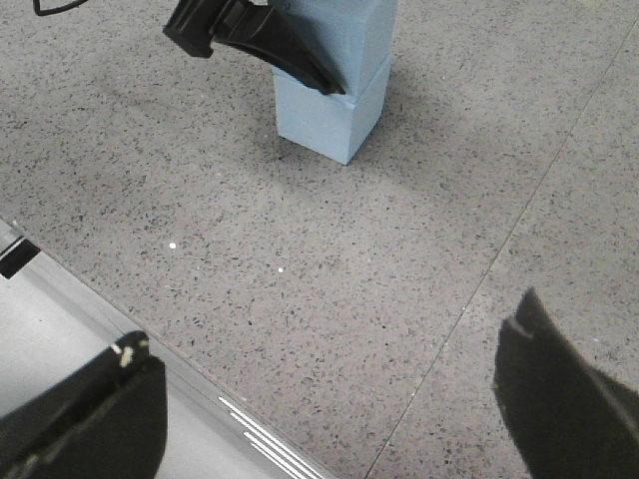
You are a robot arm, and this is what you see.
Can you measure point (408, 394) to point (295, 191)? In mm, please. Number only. 155
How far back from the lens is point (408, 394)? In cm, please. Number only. 27.9
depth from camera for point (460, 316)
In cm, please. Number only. 30.4
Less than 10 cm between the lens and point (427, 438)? No
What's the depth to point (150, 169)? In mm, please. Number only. 356
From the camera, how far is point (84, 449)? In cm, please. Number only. 8.2
